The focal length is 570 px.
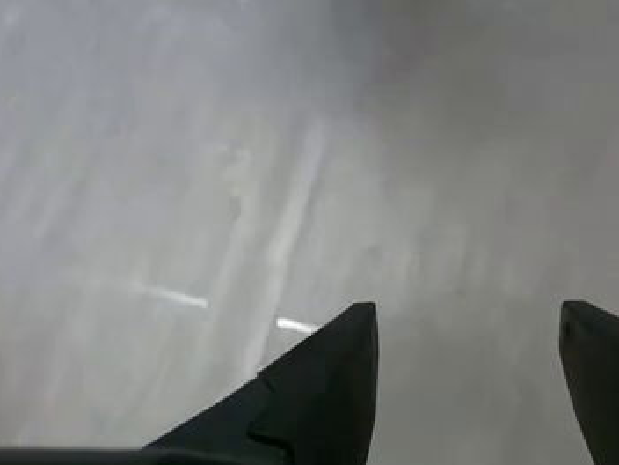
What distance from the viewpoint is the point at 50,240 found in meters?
0.244

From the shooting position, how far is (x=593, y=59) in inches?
9.02

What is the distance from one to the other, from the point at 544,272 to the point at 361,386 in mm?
152

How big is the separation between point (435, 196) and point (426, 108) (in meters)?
0.038

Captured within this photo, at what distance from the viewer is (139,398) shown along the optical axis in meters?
0.228

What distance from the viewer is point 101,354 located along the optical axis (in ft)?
0.764

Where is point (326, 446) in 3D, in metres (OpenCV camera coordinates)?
(0.002, 0.027, 0.072)

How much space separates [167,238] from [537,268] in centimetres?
14.7

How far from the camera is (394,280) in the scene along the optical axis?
223mm

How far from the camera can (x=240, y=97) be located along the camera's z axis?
246 millimetres

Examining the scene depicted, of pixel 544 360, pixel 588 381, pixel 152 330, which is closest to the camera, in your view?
pixel 588 381

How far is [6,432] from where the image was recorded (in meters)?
0.232

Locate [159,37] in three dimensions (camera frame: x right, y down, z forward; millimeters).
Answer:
(-62, -82, 256)

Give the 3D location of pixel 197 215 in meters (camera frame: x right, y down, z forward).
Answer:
(-0.043, -0.007, 0.239)

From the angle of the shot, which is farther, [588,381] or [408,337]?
[408,337]

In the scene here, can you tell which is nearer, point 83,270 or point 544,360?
point 544,360

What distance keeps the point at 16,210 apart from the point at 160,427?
103 mm

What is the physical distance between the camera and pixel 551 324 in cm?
21.1

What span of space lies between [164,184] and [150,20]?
0.073 metres

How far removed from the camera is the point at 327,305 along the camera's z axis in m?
0.225

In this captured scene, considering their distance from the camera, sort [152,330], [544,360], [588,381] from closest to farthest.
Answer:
[588,381]
[544,360]
[152,330]

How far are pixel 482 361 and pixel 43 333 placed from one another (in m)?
0.169
